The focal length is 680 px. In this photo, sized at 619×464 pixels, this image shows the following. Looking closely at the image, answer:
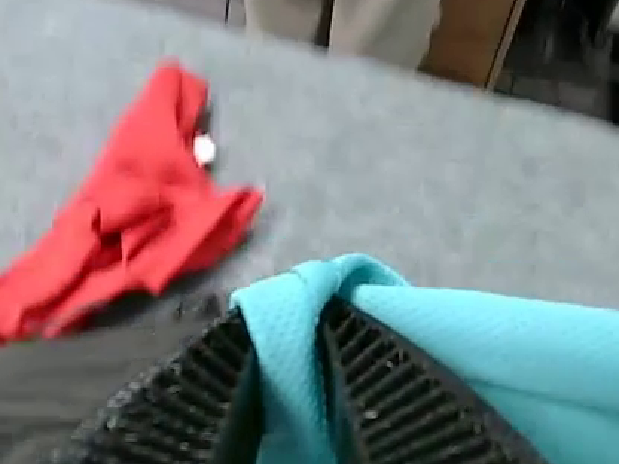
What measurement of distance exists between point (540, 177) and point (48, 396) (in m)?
0.360

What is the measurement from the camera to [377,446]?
0.301 ft

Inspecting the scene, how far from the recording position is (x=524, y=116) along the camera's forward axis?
0.537m

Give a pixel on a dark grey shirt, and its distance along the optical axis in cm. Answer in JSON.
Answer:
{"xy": [5, 387], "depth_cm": 37.5}

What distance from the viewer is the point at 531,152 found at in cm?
51.5

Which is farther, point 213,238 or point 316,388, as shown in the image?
point 213,238

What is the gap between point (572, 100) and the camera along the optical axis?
1.461 metres

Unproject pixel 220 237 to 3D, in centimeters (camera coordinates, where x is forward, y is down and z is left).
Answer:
(45.2, 0.3, 5.9)

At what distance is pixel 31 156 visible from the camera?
50.4 centimetres

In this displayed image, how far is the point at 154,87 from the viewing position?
1.721ft

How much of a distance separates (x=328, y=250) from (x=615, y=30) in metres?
1.308

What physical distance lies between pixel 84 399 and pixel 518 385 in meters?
0.296

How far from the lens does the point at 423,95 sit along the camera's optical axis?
55.0 centimetres

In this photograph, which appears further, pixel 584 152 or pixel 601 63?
pixel 601 63

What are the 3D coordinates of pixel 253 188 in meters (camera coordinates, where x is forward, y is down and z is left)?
(0.492, -0.032, 0.041)

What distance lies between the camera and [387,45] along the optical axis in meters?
0.781

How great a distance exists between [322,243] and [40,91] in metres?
0.264

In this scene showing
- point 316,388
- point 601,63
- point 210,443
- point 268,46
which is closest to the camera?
point 210,443
